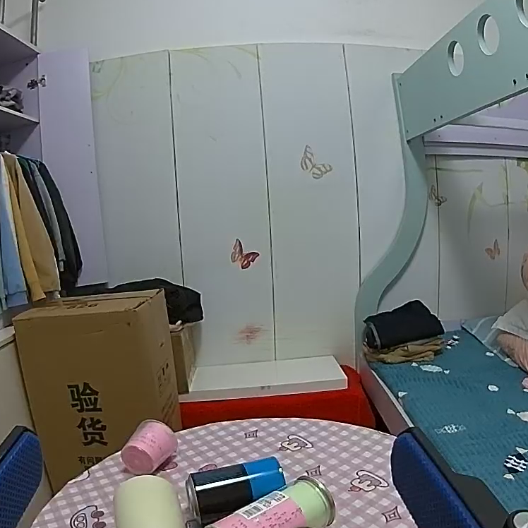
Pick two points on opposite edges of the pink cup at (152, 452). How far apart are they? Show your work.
True span ≈ 6.7 cm
Opposite edges: (130, 436), (167, 463)
Span in the image = √((167 − 130)² + (463 − 436)²) = 46 px
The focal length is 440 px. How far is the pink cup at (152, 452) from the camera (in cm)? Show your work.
Depth = focal length × true span ÷ span in the image = 440 × 6.7 ÷ 46 = 64.1 cm
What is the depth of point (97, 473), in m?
0.621
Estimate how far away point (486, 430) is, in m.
1.036
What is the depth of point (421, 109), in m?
1.467
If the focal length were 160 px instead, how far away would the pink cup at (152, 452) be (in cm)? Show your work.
Depth = focal length × true span ÷ span in the image = 160 × 6.7 ÷ 46 = 23.3 cm
